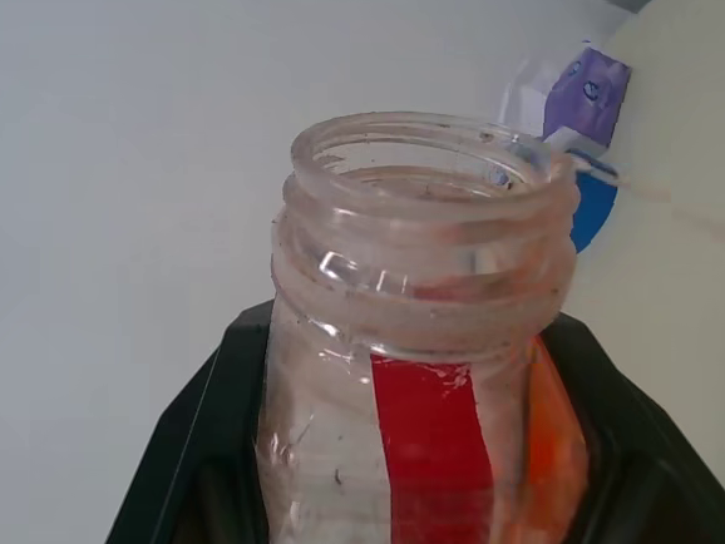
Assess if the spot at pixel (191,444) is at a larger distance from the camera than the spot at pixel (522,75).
no

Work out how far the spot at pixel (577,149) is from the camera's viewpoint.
586 mm

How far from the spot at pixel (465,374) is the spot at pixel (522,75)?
657 mm

